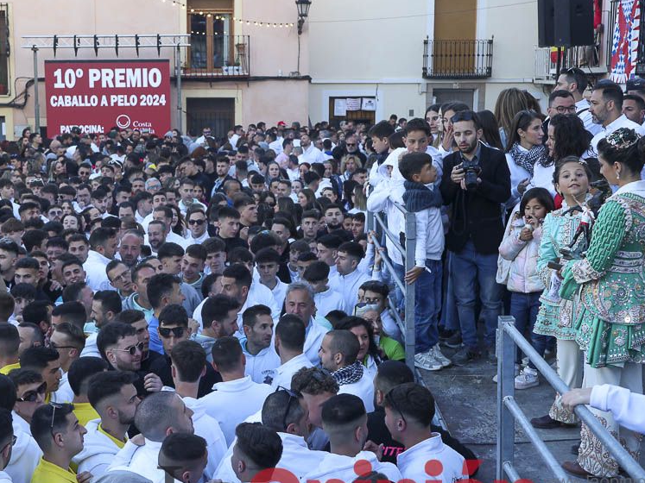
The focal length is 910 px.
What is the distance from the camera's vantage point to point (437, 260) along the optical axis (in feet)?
19.0

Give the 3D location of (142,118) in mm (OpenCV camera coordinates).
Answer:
(-4137, -2821, 20600)

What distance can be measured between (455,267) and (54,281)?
298cm

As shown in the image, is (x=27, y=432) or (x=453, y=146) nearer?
(x=27, y=432)

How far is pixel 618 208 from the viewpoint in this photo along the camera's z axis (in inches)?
159

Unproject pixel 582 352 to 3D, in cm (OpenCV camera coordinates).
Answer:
(128, 54, 465)

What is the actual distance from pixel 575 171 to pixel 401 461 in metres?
1.85

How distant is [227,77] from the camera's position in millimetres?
21367

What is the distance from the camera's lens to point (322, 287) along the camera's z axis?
6.34 meters

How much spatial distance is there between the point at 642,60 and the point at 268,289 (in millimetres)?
7324

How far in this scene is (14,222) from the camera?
7.73m

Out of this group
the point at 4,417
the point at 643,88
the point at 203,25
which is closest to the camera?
the point at 4,417

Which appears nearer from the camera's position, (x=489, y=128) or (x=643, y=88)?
(x=489, y=128)

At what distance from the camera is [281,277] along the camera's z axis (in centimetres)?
729

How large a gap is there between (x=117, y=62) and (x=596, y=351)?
58.8 ft

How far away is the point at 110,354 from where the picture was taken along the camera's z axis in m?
4.74

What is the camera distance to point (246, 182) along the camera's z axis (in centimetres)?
1157

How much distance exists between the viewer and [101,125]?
20.5 metres

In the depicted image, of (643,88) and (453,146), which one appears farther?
(643,88)

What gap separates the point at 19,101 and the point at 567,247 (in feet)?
61.4

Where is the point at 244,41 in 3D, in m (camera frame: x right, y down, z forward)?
(-1.85, -4.77, 21.52)

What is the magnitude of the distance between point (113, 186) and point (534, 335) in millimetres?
6225

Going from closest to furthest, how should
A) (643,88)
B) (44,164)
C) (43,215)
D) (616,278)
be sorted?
(616,278)
(643,88)
(43,215)
(44,164)
